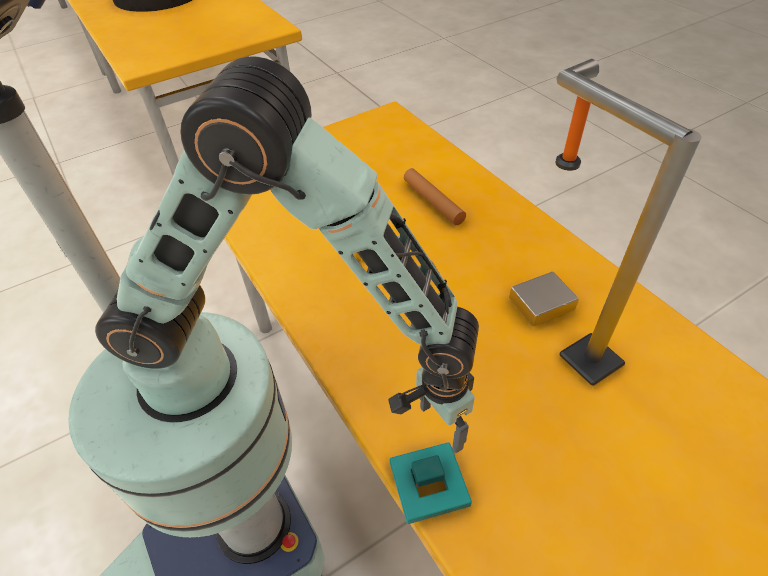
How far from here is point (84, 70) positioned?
12.568 feet

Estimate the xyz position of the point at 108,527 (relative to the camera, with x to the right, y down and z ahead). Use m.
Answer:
(-0.859, 0.746, 1.693)

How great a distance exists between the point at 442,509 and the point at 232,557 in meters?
0.73

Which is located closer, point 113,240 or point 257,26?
point 257,26

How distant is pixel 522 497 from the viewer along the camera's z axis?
0.98 metres

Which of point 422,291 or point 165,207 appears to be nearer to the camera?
point 165,207

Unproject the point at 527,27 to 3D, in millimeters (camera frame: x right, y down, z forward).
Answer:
(1071, -1945, 4054)

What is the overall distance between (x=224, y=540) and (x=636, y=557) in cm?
95.2

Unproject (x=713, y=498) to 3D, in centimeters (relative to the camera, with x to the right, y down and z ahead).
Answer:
(58.4, 37.3, 96.3)

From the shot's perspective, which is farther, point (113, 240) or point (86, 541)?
point (113, 240)

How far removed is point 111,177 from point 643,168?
9.311 feet

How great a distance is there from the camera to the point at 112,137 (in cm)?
322.3

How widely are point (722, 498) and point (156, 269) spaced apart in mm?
1009

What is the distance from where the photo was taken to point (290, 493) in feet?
4.93

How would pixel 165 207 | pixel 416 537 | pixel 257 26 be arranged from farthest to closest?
pixel 257 26 > pixel 416 537 > pixel 165 207

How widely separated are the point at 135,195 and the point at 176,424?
7.461 ft

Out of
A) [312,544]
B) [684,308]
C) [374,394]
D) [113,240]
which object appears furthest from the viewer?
[113,240]

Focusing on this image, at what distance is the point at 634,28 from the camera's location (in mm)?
3978

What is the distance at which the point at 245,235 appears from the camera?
147.9 centimetres

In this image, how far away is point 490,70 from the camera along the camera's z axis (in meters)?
3.62

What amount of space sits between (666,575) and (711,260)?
1.88 metres

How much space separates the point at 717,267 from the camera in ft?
7.69

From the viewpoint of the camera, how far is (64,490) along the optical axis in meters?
1.78
